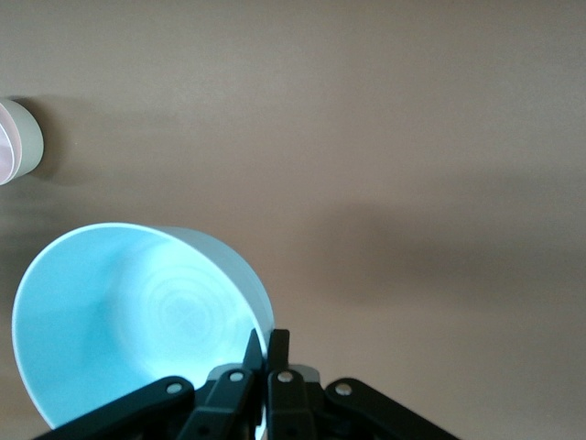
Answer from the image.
**Question:** the white bowl near x=34, y=148 further from lens than the surface at x=482, y=205
(yes/no)
**Answer:** yes

**Question:** What's nearer the camera in this picture, the surface at x=100, y=321 or the surface at x=448, y=126?
**Answer:** the surface at x=100, y=321

**Question:** Quick one: depth of the surface at x=411, y=57?
**Answer:** 37.3 cm

**Question:** What is the depth value of the surface at x=558, y=49?
**Answer:** 34.8 cm

**Question:** How far is it from the surface at x=448, y=126 over to the white bowl near x=34, y=148?
**Answer:** 51.7 cm

**Question:** The surface at x=253, y=423 is less than 6 cm from camera, true? (yes/no)
**Answer:** no

